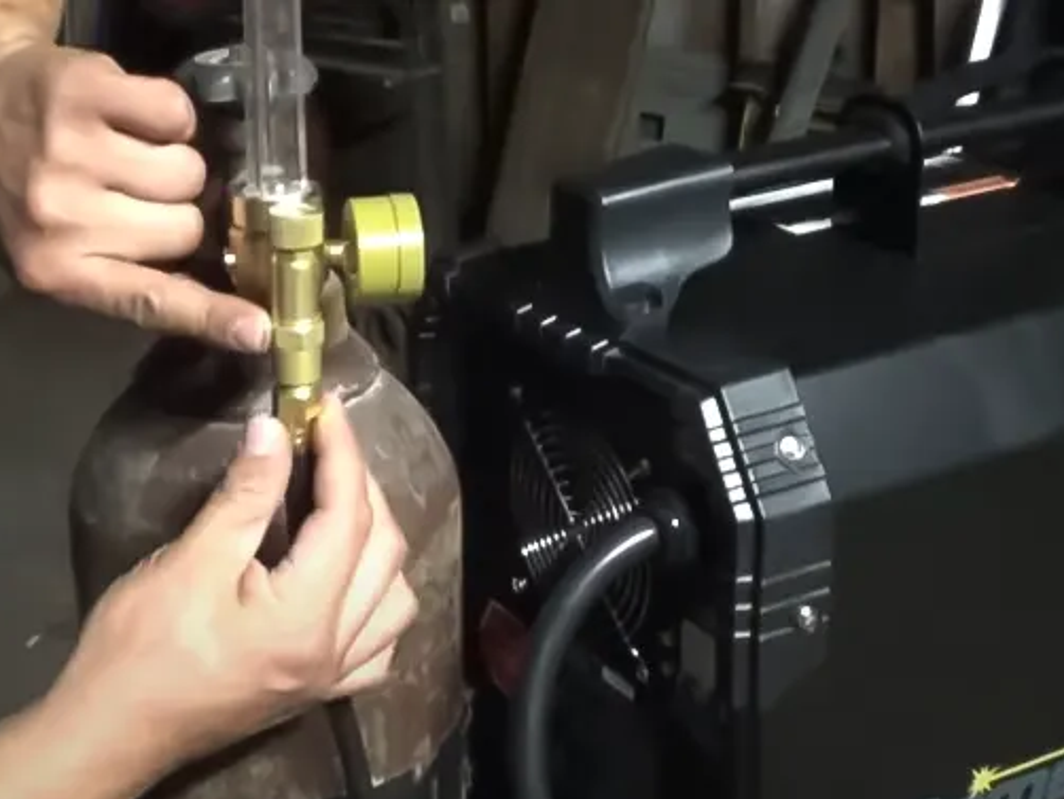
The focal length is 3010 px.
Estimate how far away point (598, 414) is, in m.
1.34
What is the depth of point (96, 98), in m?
1.24
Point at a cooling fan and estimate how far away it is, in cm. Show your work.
Pixel: (573, 509)
Edges: (518, 388), (643, 681)
Span in pixels = sqrt((643 - 518)^2 + (681 - 388)^2) = 319 px
Actual span: about 14.5 cm
Depth = focal length * actual span / span in pixels = 3010 * 14.5 / 319 = 136.8 cm
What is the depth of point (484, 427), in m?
1.44
